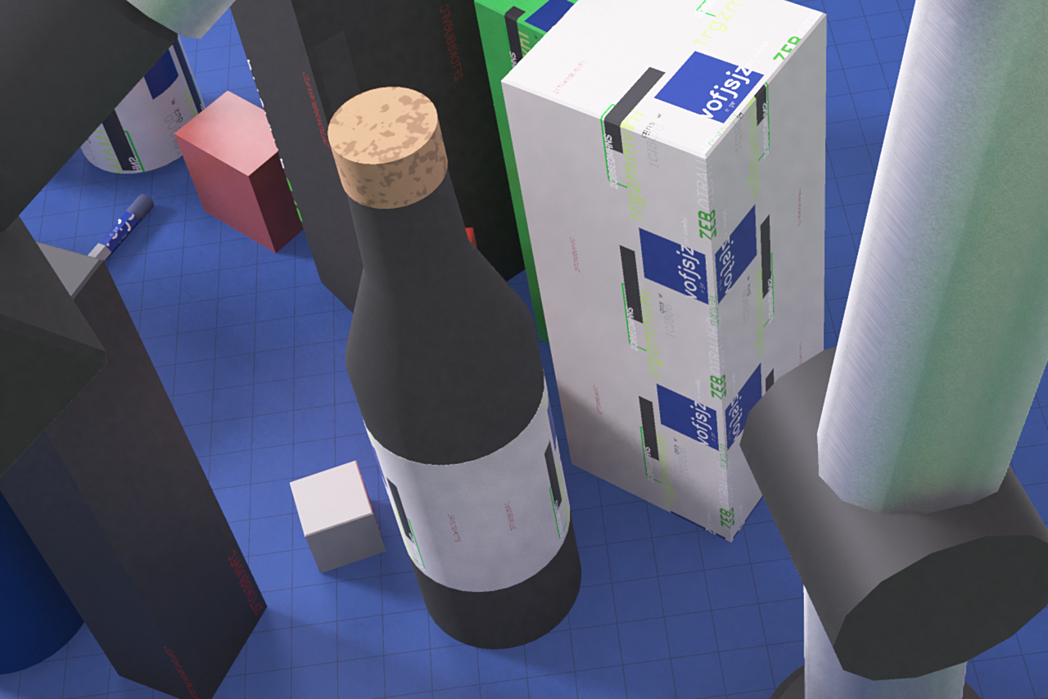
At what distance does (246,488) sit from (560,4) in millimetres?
238

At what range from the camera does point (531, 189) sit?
543 mm

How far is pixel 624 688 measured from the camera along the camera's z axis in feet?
1.967

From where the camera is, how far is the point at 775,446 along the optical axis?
0.429 m

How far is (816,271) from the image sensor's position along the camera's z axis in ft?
1.948

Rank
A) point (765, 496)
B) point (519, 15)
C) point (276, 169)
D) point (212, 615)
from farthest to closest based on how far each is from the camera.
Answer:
point (276, 169) > point (212, 615) > point (519, 15) > point (765, 496)

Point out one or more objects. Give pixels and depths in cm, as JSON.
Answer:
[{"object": "box", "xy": [675, 232], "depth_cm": 51.3}]

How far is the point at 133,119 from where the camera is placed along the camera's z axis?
2.529ft

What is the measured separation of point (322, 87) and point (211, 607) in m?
0.188

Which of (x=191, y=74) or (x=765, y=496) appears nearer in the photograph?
(x=765, y=496)

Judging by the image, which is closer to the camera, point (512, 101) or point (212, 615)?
point (512, 101)

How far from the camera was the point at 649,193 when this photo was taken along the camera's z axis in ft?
1.664

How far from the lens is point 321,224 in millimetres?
690

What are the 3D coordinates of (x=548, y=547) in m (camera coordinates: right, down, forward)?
(0.009, 0.068, 0.584)

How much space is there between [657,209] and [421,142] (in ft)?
0.295

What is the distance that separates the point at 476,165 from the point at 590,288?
0.127 m

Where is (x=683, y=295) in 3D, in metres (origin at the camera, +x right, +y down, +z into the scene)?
(0.050, -0.017, 0.535)

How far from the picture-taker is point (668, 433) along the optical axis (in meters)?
0.601
